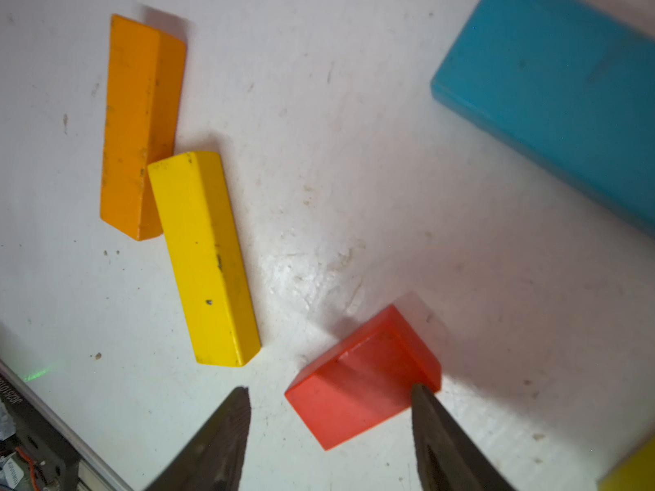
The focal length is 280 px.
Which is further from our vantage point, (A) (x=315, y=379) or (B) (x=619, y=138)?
(A) (x=315, y=379)

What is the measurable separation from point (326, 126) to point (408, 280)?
0.206ft

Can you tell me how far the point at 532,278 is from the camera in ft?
0.291

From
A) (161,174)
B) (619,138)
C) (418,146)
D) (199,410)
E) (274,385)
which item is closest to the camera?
(619,138)

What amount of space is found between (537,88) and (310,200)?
78mm

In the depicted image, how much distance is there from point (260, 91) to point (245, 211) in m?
0.047

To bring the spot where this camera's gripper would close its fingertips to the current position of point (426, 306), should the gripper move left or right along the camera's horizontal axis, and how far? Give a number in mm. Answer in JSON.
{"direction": "right", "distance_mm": 34}

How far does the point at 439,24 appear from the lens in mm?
84

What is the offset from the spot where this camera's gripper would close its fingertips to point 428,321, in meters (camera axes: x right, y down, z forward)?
(0.035, -0.023, 0.010)

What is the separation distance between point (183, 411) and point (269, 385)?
72mm

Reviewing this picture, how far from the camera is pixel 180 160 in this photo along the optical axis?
0.376 ft

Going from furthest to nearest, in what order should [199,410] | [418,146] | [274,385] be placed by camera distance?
[199,410], [274,385], [418,146]

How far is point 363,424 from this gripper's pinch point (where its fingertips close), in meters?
0.023

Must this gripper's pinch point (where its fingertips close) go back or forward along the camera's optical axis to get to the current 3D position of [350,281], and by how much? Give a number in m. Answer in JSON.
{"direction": "forward", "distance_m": 0.019}

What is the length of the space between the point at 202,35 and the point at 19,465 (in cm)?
39.1

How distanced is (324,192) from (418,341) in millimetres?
65

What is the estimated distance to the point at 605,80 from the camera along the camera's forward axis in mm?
64

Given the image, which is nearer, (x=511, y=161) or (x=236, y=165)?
(x=511, y=161)

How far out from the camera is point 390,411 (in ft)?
0.336

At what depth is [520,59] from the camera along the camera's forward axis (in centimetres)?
7.0

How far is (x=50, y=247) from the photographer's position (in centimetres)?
19.2

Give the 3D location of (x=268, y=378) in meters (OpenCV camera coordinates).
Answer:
(-0.030, 0.064, 0.143)

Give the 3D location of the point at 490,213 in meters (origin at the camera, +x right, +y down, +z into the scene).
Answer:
(0.054, -0.010, 0.089)

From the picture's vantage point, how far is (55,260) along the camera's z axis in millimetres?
193

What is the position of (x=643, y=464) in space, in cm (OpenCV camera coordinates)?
(9.8, 6.3, 8.2)

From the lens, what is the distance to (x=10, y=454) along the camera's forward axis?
0.865 feet

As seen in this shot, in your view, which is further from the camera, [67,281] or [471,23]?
[67,281]
